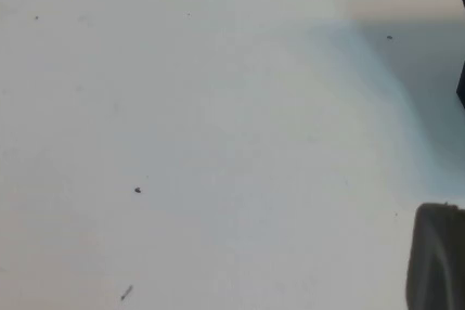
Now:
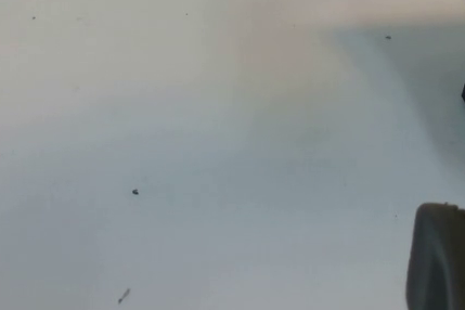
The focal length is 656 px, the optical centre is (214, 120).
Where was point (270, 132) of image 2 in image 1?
[266, 130]
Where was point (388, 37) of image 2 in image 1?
[388, 37]
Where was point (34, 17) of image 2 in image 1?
[35, 18]
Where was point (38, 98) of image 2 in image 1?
[38, 96]
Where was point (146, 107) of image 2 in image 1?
[145, 106]
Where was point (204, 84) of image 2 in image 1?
[202, 82]
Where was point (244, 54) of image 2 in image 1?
[242, 53]
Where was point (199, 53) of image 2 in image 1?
[198, 52]
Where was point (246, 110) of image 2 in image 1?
[243, 107]
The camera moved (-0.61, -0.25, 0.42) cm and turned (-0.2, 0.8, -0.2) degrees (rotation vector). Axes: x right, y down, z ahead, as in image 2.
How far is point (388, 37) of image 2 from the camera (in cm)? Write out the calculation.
Match in image 1: (388, 37)
Lens distortion: small
Corrected for the turn = (388, 37) rotated by (0.2, -0.8, 0.2) degrees = (379, 36)
Disparity in x = 379 - 388 = -9 px, too small to triangulate
Depth ≈ 36.1 cm
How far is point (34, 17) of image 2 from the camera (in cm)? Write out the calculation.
Match in image 1: (35, 18)
Lens distortion: small
Corrected for the turn = (35, 18) rotated by (0.2, -0.8, 0.2) degrees = (25, 15)
Disparity in x = 25 - 34 = -9 px, too small to triangulate
Depth ≈ 38.3 cm
